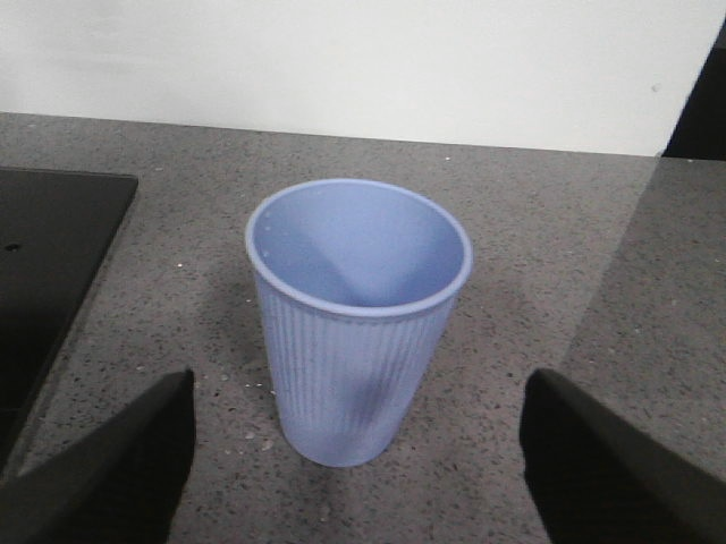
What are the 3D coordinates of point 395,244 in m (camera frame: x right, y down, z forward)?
(0.012, -0.007, 0.238)

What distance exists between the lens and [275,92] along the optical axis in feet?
1.57

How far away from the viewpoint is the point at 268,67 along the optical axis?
0.47m

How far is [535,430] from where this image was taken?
0.11 meters

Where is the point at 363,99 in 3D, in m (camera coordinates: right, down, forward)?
(-0.003, -0.142, 0.490)

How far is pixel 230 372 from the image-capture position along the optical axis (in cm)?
27.9

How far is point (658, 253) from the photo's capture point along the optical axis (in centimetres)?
41.7

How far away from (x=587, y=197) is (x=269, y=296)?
36.3cm

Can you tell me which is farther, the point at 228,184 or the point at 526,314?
the point at 228,184

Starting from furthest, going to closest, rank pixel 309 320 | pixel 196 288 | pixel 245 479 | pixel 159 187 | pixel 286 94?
pixel 286 94
pixel 159 187
pixel 196 288
pixel 245 479
pixel 309 320

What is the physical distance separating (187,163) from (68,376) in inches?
8.35

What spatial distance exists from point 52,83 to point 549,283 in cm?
41.5

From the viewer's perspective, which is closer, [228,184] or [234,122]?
[228,184]

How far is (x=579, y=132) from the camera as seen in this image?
1.737 feet

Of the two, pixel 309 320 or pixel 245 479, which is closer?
pixel 309 320

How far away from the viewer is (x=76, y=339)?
0.935 feet

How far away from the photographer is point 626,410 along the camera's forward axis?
0.29 metres

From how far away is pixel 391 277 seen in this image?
0.797 ft

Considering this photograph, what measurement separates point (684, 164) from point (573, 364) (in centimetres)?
33.5

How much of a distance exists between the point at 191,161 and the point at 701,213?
1.386 feet

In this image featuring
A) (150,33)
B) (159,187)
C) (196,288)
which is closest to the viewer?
(196,288)

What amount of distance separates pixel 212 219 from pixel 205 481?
196mm

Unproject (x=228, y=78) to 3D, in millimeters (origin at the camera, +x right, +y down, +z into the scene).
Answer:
(-116, -152, 467)
